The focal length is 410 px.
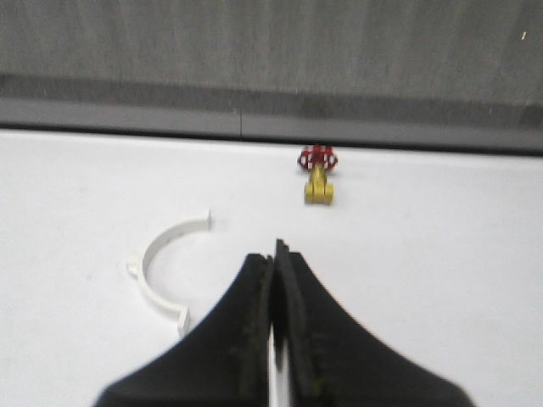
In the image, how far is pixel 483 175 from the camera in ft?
1.847

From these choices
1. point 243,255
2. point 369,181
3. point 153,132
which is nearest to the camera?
point 243,255

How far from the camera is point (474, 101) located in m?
0.535

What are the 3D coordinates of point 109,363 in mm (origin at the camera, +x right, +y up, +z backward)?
(-138, -152, -357)

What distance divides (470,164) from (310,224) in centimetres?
25.9

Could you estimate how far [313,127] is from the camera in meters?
0.585

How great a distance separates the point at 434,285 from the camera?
428mm

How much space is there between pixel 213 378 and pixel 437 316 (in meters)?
0.391

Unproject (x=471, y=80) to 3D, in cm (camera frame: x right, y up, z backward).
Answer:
(25.3, 13.2, -53.4)

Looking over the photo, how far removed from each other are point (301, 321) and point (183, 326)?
1.052 feet

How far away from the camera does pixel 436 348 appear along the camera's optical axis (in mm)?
376

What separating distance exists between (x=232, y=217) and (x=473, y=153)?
0.364m

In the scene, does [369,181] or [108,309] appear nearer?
[108,309]

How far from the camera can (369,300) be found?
41.2cm

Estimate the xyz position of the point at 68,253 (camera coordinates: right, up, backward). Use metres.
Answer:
(-0.214, -0.073, -0.440)

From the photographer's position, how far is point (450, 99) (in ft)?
1.764

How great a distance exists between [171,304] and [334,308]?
0.329m

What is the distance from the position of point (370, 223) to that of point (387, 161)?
0.417 ft

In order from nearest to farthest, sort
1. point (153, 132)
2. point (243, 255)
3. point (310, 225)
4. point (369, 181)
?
point (243, 255)
point (310, 225)
point (369, 181)
point (153, 132)

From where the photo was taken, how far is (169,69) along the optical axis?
536 millimetres

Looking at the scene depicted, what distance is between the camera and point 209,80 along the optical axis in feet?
1.779

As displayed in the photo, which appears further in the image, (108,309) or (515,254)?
(515,254)

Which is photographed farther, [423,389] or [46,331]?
[46,331]
